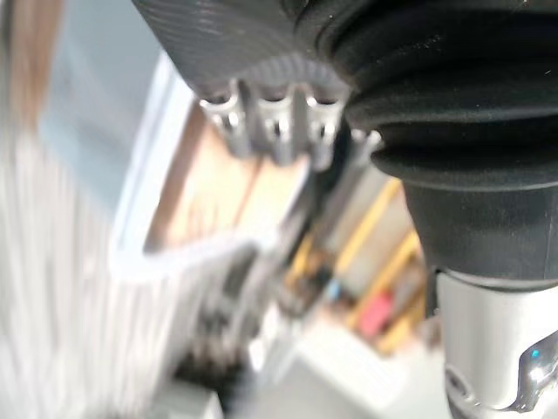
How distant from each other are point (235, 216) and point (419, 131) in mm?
431

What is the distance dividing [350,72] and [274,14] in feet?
0.086

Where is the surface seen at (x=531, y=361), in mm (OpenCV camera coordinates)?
(76, 44, 82)

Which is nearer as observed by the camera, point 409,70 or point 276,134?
point 409,70

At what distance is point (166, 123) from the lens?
261 millimetres

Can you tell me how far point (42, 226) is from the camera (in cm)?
74.3

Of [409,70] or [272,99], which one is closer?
[409,70]

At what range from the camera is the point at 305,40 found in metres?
0.076

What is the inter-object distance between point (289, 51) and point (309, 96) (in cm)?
2.5

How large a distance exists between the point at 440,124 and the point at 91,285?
127.2cm

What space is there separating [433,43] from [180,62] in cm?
8.0

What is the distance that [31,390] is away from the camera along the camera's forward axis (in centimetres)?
107.3

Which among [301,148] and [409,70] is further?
[301,148]

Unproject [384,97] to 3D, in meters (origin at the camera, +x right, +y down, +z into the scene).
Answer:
(0.024, -0.030, 0.066)

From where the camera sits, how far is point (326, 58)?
0.253 ft

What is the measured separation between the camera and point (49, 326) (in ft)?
3.162

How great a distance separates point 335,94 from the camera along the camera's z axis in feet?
0.345

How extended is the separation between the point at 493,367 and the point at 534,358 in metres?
0.012

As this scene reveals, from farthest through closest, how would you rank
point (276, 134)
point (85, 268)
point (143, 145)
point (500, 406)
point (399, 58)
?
point (85, 268), point (143, 145), point (276, 134), point (500, 406), point (399, 58)

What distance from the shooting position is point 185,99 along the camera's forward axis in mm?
256

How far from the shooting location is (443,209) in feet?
0.243

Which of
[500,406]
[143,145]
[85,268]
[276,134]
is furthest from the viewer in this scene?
[85,268]

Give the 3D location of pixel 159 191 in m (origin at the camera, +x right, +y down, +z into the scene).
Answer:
(-0.144, -0.031, 0.297)
